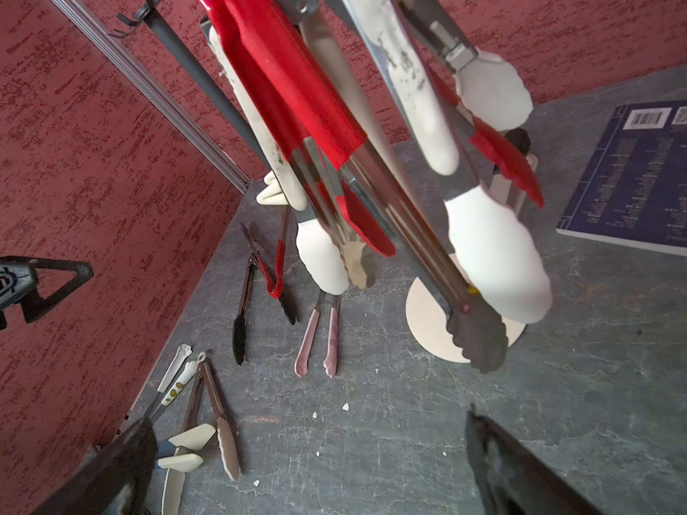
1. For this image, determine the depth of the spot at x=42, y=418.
58.7 cm
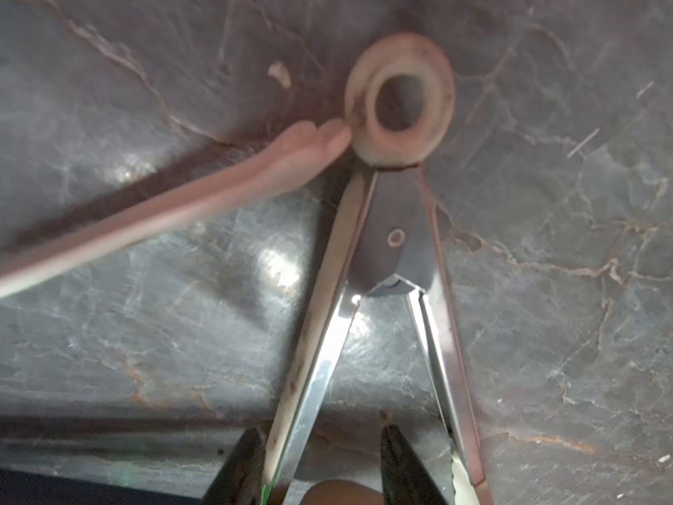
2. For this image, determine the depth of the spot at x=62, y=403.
11.6 cm
